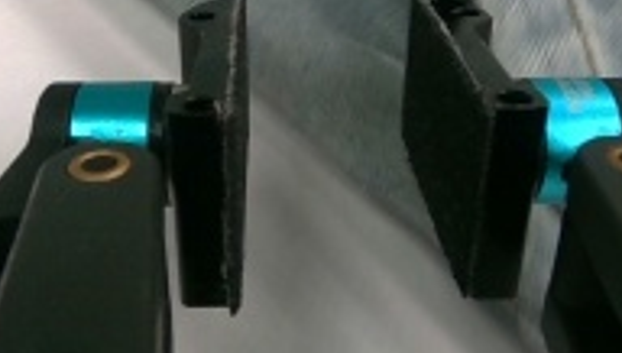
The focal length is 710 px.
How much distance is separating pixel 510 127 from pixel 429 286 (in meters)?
0.045

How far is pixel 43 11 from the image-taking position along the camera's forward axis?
12.3cm

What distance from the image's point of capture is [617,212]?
2.78 inches

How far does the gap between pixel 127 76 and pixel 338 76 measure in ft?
0.120

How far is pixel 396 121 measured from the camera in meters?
0.119

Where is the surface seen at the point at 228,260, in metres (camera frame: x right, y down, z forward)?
(-0.010, 0.010, 0.086)

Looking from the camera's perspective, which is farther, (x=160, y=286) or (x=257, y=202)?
(x=257, y=202)

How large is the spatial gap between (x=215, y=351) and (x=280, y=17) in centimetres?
5.8

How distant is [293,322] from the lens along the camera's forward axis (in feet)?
0.370

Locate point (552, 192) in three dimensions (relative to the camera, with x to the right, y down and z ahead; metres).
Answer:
(0.029, 0.002, 0.087)

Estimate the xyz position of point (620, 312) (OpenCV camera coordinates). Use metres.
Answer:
(0.028, 0.012, 0.068)

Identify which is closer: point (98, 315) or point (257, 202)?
point (98, 315)

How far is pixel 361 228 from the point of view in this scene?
0.367 feet

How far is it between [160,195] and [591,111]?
0.053 meters

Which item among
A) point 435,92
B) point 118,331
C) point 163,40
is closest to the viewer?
point 118,331

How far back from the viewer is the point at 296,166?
11.6cm

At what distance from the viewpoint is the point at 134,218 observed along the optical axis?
0.067 metres

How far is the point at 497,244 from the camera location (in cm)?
8.6

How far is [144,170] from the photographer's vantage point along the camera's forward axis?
73 mm

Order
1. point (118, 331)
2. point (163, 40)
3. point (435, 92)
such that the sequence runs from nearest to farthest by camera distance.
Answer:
point (118, 331)
point (435, 92)
point (163, 40)

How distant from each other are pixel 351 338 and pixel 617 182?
0.171ft

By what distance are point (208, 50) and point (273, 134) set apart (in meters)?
0.032
